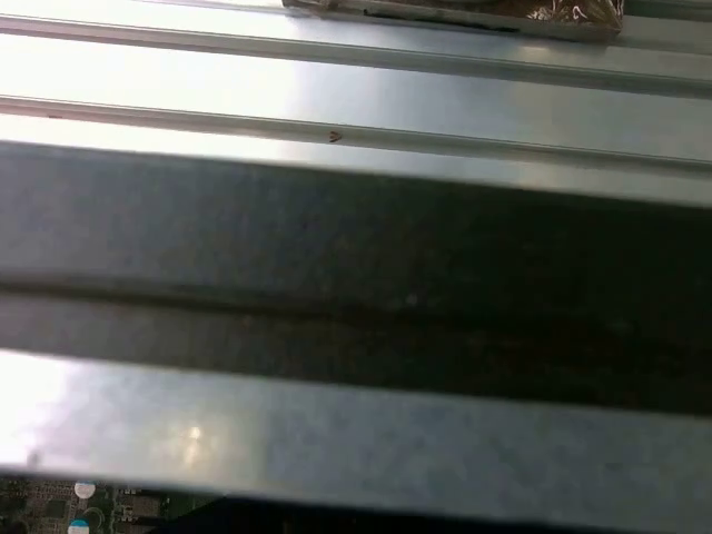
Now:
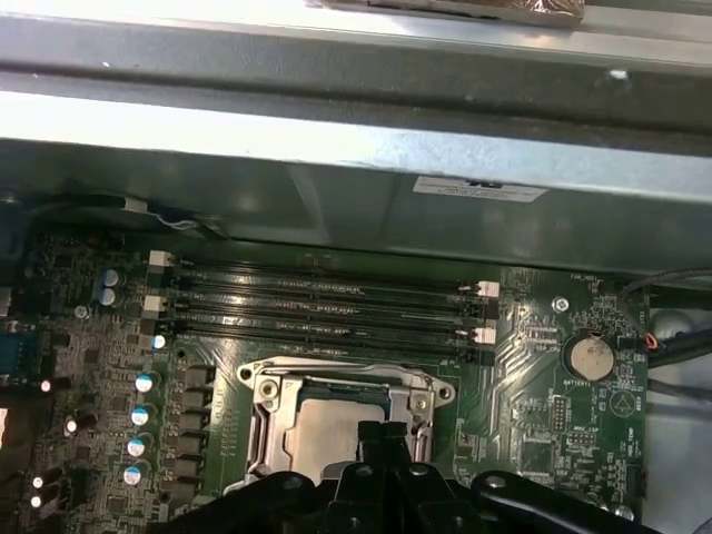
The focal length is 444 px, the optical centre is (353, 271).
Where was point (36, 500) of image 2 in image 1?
out of view
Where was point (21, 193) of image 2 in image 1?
out of view
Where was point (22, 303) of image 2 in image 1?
out of view
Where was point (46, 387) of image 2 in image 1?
out of view
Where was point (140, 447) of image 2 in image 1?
out of view
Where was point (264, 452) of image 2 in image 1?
out of view
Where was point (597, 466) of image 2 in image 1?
out of view
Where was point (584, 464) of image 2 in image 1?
out of view
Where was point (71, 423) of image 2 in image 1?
out of view
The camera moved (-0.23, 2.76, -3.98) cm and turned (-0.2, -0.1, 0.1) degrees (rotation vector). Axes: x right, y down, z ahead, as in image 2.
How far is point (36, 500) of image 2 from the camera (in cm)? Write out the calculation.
In image 1: out of view, so can't triangulate
Depth by eye ≈ 19.2 cm
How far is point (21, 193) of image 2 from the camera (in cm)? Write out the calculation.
In image 1: out of view, so can't triangulate
Depth by eye ≈ 15.6 cm
